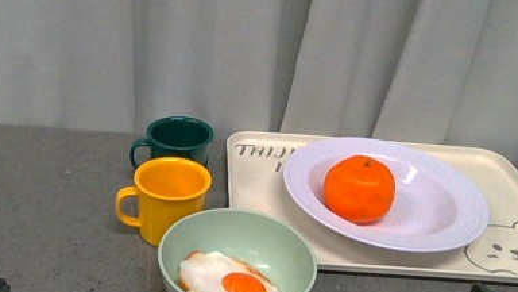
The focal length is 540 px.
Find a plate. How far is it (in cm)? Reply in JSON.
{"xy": [437, 214], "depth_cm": 61.7}
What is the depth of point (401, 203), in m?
0.634
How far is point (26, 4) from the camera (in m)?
0.662
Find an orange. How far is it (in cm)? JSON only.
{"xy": [360, 183], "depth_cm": 56.3}
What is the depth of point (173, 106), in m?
0.732
